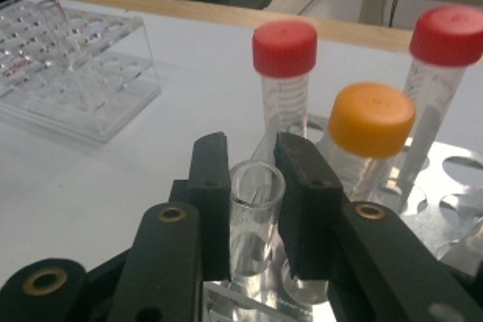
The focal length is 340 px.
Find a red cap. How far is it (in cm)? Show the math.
Position in the image: (285, 38)
Edge pixels: (254, 49), (316, 49)
Size in pixels = 316 - 254 = 62 px
Physical size ≈ 2.0 cm
Distance = focal length × physical size / size in pixels = 340 × 2.0 / 62 = 11.0 cm
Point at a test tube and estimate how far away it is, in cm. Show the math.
Position in the image: (372, 114)
Edge pixels: (328, 125), (395, 154)
Size in pixels = √((395 - 328)² + (154 - 125)²) = 73 px
Physical size ≈ 1.9 cm
Distance = focal length × physical size / size in pixels = 340 × 1.9 / 73 = 8.8 cm
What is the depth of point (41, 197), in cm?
24.6
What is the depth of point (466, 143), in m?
0.25
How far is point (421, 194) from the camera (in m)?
0.13
